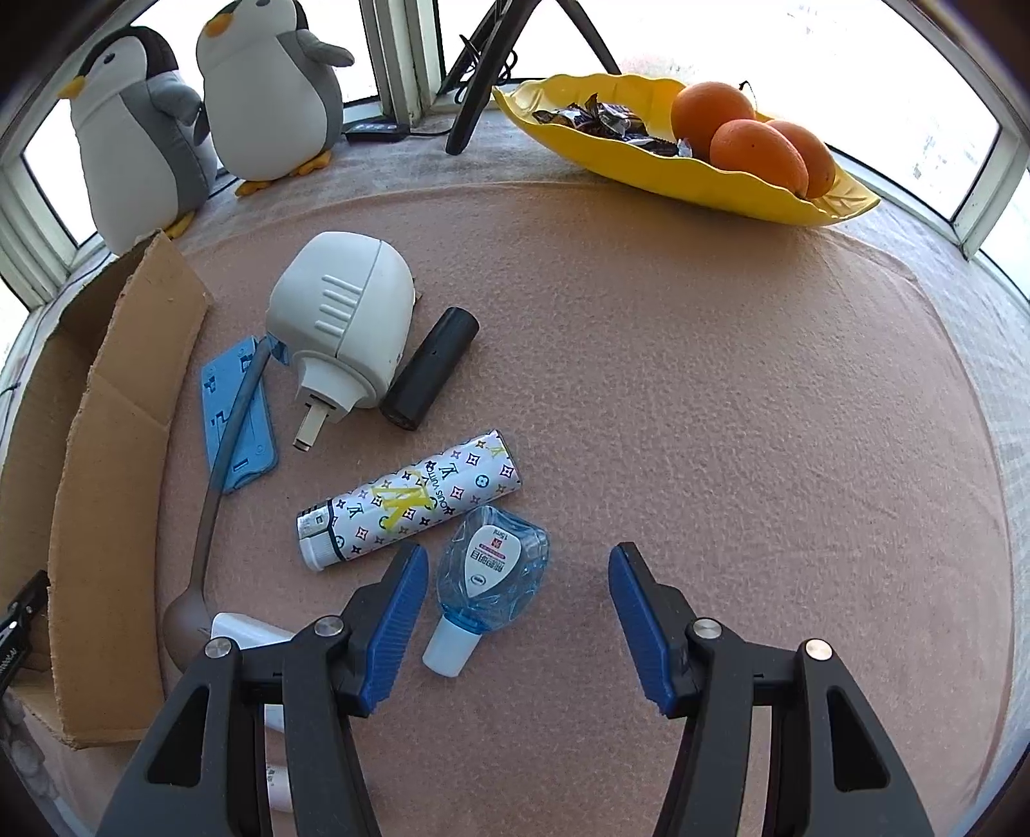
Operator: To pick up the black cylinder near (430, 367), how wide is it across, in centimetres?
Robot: 1.6
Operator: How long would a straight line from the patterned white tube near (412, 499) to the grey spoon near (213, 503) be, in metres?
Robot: 0.096
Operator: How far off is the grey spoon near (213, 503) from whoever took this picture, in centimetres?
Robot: 13.3
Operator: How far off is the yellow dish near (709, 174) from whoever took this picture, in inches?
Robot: 5.9
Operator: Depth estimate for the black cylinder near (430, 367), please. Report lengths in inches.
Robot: 5.7
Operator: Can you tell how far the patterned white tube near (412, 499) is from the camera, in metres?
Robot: 0.128
